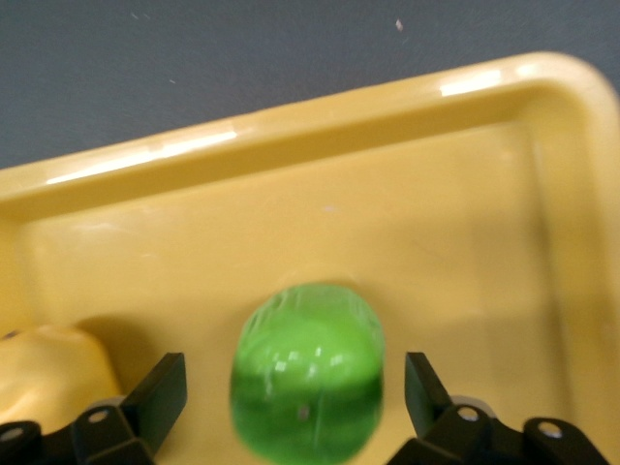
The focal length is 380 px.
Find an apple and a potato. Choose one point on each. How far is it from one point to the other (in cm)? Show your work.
Apple: at (308, 383), depth ≈ 13.5 cm
Potato: at (48, 373), depth ≈ 15.0 cm
Gap in the image plane ≈ 10.5 cm
Depth gap = 15.0 − 13.5 = 1.5 cm
Straight-line distance = √(gap in the image plane² + depth gap²) = √(10.5² + 1.5²) = 10.6 cm
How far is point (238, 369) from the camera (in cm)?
14.7
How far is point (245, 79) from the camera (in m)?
0.19
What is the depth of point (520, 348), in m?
0.20
